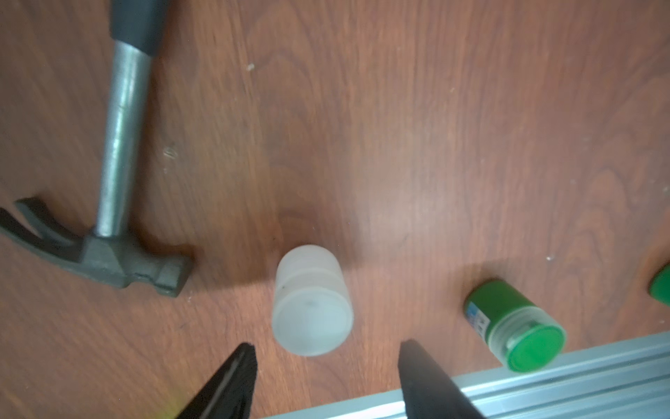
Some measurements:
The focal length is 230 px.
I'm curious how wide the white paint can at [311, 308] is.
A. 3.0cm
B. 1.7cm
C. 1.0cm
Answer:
A. 3.0cm
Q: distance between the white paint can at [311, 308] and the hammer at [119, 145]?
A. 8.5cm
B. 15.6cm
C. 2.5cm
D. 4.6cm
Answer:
A. 8.5cm
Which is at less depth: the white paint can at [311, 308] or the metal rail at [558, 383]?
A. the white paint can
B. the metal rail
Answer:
A. the white paint can
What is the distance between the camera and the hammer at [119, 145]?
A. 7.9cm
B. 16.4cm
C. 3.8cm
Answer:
A. 7.9cm
